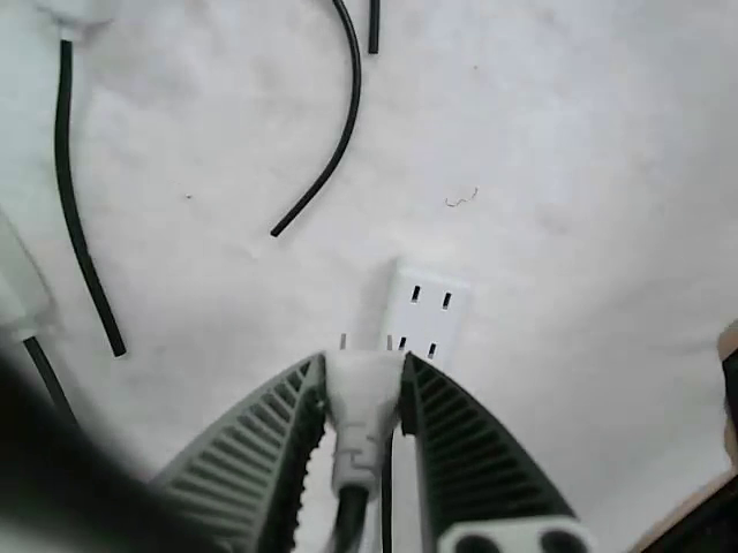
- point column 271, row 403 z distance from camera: 4 in
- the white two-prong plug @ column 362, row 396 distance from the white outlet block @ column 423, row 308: 4 in
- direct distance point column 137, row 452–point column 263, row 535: 8 in
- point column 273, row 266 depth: 8 in
